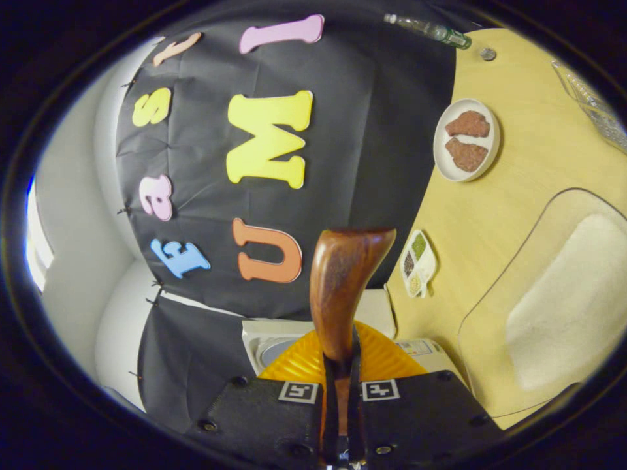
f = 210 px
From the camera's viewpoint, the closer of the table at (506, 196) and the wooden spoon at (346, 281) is the wooden spoon.
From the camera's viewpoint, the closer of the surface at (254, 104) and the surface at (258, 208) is the surface at (254, 104).
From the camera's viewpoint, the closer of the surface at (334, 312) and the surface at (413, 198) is the surface at (334, 312).
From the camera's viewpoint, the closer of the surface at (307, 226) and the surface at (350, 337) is the surface at (350, 337).
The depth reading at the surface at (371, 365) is 78 mm.
